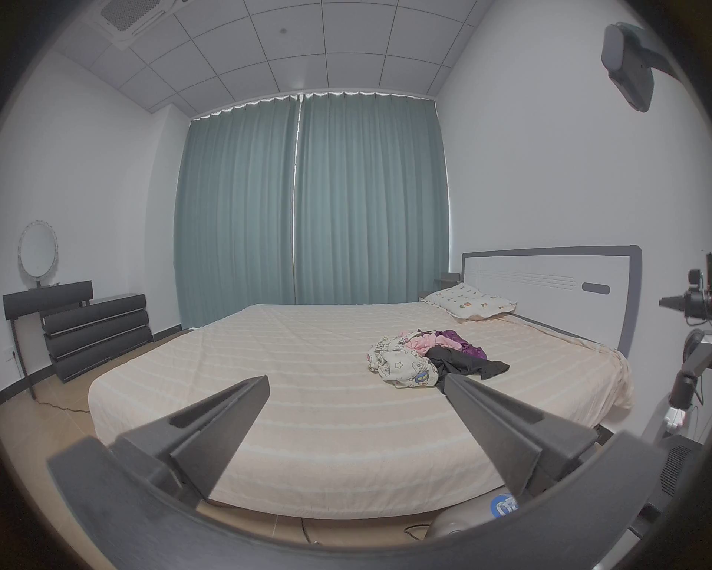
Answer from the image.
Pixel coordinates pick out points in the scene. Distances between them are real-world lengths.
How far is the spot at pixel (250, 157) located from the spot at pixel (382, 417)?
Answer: A straight line from the spot at pixel (250, 157) to the spot at pixel (382, 417) would be 2.58 m long.
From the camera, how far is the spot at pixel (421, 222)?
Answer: In this image, the depth of the spot at pixel (421, 222) is roughly 1.98 m.
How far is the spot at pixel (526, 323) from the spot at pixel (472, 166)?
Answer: The 3D distance between the spot at pixel (526, 323) and the spot at pixel (472, 166) comes to 1.41 m.
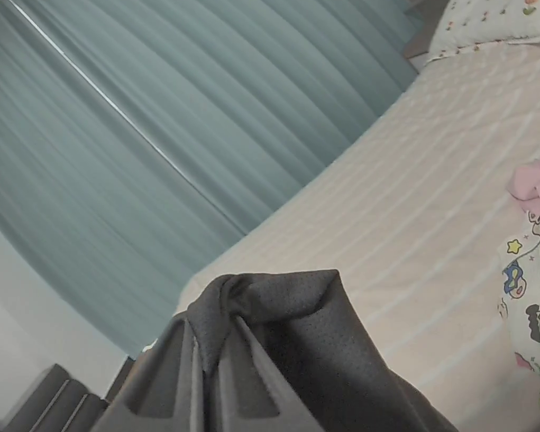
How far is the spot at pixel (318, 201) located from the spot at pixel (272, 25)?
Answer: A straight line from the spot at pixel (318, 201) to the spot at pixel (272, 25) would be 0.95 m long.
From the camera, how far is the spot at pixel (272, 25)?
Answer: In this image, the depth of the spot at pixel (272, 25) is roughly 1.22 m.
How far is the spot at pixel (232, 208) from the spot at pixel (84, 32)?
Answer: The 3D distance between the spot at pixel (232, 208) and the spot at pixel (84, 32) comes to 1.42 m.
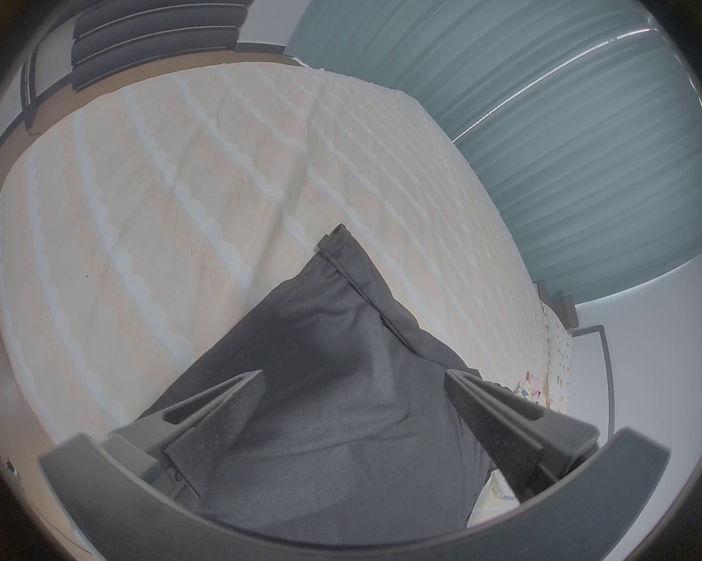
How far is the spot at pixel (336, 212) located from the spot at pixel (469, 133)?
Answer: A straight line from the spot at pixel (336, 212) to the spot at pixel (469, 133) would be 1.37 m long.
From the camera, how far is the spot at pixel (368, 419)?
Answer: In this image, the depth of the spot at pixel (368, 419) is roughly 0.16 m.
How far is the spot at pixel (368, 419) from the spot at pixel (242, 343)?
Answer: The 3D distance between the spot at pixel (368, 419) and the spot at pixel (242, 343) comes to 0.13 m.
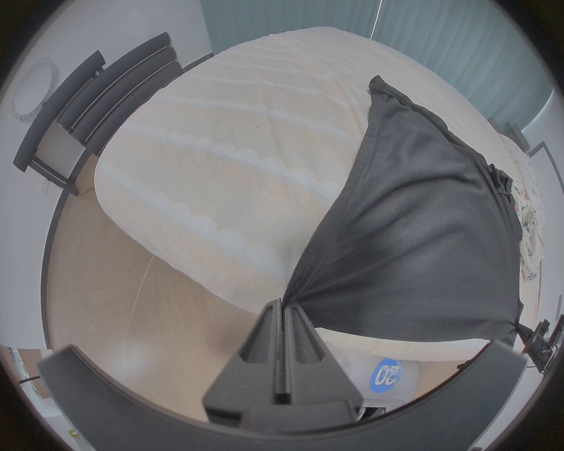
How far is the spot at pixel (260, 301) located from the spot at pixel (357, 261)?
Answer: A straight line from the spot at pixel (260, 301) to the spot at pixel (357, 261) would be 0.08 m long.
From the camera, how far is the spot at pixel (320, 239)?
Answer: In this image, the depth of the spot at pixel (320, 239) is roughly 0.11 m.
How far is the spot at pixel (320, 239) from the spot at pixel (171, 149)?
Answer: The 3D distance between the spot at pixel (320, 239) and the spot at pixel (171, 149) comes to 0.19 m.
